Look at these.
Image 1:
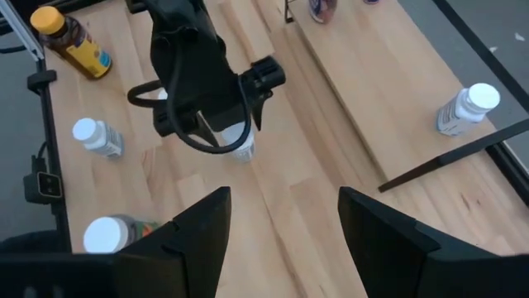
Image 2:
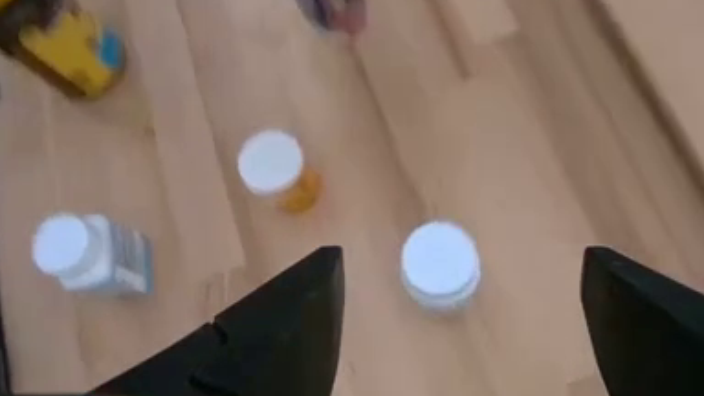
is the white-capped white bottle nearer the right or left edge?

left

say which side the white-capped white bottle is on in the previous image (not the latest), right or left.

right

